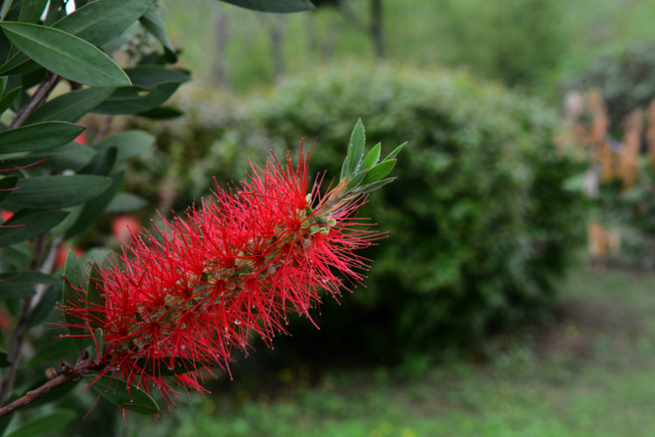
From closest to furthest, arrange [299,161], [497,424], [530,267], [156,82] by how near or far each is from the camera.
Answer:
[299,161], [156,82], [497,424], [530,267]

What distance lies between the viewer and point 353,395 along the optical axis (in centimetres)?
539

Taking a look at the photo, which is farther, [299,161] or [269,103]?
[269,103]

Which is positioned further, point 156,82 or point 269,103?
point 269,103

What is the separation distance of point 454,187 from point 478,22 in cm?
1573

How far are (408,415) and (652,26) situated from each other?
1583 cm

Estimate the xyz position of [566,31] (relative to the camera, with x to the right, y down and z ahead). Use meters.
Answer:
(7.96, -6.25, 19.17)

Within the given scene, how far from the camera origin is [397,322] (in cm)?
586

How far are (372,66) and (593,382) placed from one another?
386 cm

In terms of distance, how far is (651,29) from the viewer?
15.9 m

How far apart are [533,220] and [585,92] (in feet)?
16.0

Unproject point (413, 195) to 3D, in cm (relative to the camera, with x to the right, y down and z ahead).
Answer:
(81, -22, 543)

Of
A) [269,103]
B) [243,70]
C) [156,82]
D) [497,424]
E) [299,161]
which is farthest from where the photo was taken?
[243,70]

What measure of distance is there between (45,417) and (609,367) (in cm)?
606

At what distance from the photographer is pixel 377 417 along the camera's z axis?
16.1 feet

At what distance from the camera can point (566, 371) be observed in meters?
5.83

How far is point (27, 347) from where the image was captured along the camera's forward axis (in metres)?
2.24

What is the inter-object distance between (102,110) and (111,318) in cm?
39

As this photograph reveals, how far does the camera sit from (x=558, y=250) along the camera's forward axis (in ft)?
22.9

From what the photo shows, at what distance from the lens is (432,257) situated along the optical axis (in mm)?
5441

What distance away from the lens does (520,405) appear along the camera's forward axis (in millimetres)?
5086

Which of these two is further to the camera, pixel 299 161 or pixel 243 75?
pixel 243 75

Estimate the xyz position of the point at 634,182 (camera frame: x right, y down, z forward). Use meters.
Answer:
(3.37, -0.40, 6.31)
